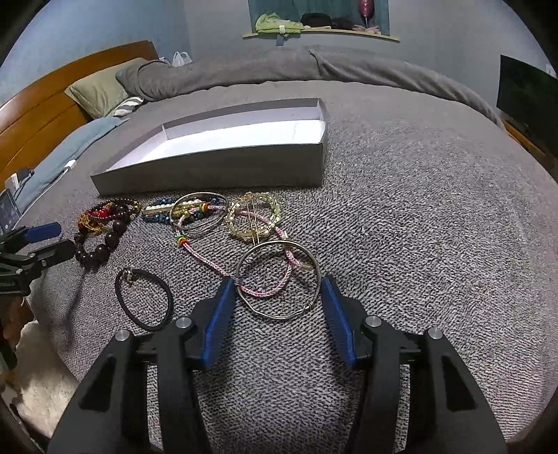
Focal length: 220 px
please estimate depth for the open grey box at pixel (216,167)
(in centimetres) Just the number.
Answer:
16.5
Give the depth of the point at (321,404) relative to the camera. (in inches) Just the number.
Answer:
3.1
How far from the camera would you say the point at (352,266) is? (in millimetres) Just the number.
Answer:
122
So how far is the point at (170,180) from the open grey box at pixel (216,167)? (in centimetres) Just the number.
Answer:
5.4
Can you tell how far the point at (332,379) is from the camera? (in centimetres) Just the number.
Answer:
8.8
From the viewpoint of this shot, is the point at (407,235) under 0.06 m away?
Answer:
no
